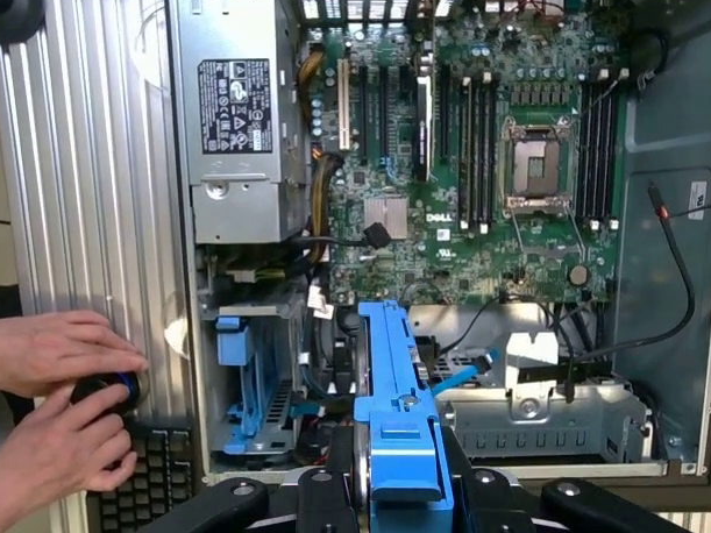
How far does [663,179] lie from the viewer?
1.352ft

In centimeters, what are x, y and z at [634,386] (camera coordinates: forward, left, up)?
(44.0, -27.3, -11.8)

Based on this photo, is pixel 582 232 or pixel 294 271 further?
pixel 582 232

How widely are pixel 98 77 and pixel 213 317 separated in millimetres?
321

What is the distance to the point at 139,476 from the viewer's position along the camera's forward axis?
1.702 ft

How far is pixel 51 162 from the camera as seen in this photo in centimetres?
50.2

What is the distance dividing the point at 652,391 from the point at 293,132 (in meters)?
0.409

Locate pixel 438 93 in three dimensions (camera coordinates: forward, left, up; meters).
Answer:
(0.463, -0.084, 0.175)

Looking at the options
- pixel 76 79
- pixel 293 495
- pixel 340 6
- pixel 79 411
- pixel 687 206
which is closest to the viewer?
pixel 293 495

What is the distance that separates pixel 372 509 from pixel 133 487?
540 millimetres

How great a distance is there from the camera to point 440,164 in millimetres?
476

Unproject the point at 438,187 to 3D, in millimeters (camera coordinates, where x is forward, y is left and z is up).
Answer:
(480, -87, 82)

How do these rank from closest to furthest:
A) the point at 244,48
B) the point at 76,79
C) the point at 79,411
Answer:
the point at 244,48
the point at 79,411
the point at 76,79

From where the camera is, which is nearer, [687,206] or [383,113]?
[687,206]

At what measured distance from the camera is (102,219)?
51.5 centimetres

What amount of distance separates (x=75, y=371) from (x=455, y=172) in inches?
17.51

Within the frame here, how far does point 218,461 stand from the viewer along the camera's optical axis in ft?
1.222

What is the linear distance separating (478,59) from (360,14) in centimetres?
12.6

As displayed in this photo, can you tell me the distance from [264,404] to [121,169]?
30.2 centimetres

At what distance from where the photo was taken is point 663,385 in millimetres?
409

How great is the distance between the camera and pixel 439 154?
47.3cm

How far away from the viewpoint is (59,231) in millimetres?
513

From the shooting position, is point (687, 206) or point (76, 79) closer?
point (687, 206)
